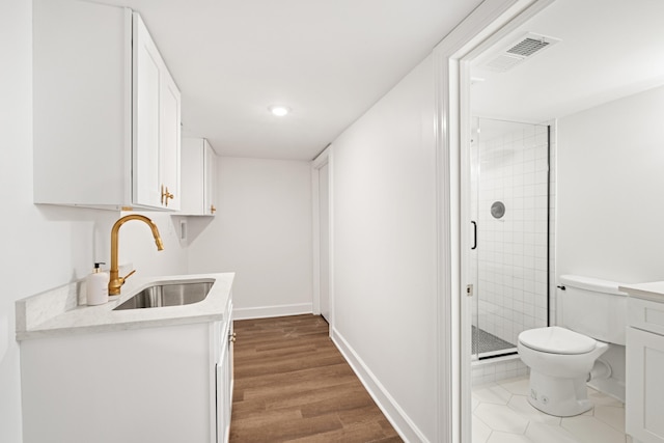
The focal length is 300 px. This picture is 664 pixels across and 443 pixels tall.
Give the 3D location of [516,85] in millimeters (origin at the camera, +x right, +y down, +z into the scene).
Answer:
(1244, -918, 2020)

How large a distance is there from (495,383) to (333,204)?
2.24m

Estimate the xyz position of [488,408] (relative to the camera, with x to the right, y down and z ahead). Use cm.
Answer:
(116, 139, 222)

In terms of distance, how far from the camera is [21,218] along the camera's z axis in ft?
3.41

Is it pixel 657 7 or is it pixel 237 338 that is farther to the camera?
pixel 237 338

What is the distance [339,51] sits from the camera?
157cm

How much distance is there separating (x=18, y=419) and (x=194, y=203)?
231cm

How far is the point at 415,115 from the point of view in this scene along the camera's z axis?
1.74 metres

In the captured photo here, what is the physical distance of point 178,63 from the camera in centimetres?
168

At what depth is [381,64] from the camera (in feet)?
5.63

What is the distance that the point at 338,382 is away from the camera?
2.54 meters

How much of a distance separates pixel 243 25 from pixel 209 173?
2.26 metres

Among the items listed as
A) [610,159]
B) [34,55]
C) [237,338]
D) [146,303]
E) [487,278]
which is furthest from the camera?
[237,338]

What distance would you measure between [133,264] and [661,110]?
3746mm

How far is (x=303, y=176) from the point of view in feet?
14.5

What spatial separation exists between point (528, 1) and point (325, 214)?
3154 mm

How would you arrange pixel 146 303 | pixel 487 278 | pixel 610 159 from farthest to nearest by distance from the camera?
pixel 487 278 > pixel 610 159 > pixel 146 303

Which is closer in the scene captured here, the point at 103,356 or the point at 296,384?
the point at 103,356

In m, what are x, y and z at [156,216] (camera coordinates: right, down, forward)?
(-1.49, -0.04, 2.54)

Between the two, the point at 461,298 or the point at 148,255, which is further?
the point at 148,255

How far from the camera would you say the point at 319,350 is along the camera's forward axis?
3195mm

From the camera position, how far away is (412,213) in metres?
1.80

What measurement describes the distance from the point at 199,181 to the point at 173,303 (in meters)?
1.58
